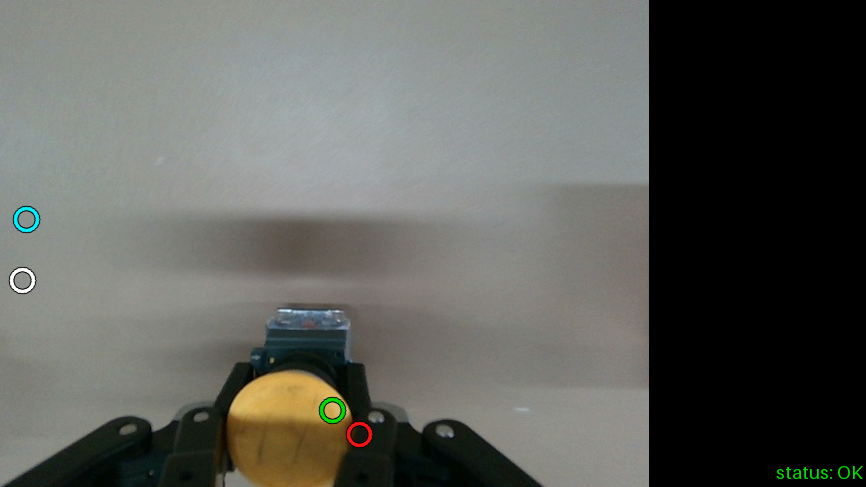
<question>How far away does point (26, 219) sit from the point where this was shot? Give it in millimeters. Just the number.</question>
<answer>203</answer>
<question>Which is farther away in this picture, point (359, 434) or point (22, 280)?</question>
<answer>point (22, 280)</answer>
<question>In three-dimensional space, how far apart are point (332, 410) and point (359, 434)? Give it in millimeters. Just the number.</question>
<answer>10</answer>
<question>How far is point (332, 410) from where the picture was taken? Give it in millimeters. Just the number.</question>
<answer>113</answer>
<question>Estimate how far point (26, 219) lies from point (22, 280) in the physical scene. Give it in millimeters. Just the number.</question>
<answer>33</answer>
